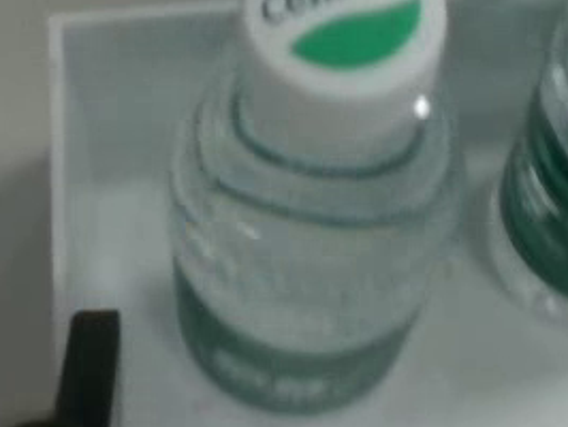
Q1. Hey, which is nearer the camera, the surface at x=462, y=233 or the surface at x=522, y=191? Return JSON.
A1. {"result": "surface at x=522, y=191"}

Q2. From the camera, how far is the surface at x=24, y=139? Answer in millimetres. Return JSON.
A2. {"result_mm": 404}

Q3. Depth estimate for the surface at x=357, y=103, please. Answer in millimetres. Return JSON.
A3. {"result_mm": 225}

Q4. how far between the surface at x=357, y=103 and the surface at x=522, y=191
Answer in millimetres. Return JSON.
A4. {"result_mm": 115}

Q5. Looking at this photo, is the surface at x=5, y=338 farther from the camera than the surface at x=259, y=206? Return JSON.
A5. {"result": true}

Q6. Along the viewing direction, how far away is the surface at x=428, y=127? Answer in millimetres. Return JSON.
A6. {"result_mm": 252}

